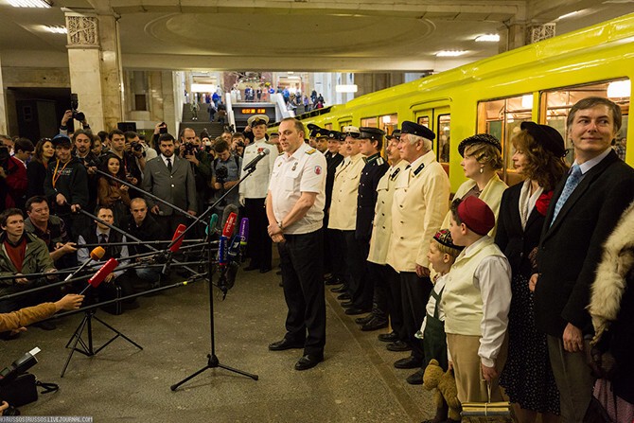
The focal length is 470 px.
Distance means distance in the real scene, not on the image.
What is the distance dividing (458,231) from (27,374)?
306cm

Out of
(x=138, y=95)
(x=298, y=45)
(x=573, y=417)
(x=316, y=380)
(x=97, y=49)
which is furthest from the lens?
(x=138, y=95)

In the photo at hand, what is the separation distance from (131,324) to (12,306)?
1.12 metres

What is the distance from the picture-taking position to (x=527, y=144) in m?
2.52

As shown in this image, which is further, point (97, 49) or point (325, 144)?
point (97, 49)

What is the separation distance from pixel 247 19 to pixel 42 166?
25.2ft

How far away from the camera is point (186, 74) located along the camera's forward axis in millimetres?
38219

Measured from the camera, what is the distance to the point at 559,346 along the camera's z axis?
2.17 metres

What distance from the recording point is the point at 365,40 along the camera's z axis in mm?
14789

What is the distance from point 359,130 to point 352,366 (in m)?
2.47

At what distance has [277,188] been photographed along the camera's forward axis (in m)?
3.97

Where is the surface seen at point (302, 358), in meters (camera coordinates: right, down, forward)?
(-0.12, 1.19, 3.84)

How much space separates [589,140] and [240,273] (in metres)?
5.23

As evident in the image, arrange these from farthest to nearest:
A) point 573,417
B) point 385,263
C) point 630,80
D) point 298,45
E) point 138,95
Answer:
point 138,95 → point 298,45 → point 385,263 → point 630,80 → point 573,417

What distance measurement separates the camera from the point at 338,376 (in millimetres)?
3656

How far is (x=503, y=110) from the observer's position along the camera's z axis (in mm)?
4180

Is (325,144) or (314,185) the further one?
(325,144)

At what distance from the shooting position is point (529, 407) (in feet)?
8.13

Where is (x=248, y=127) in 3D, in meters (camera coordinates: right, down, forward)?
(-1.17, -1.44, 8.09)

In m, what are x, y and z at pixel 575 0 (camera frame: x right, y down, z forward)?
(4.75, -3.87, 8.70)

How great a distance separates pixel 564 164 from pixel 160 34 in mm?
13015

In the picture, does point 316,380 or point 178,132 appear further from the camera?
point 178,132

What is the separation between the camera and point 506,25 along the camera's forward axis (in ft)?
34.1
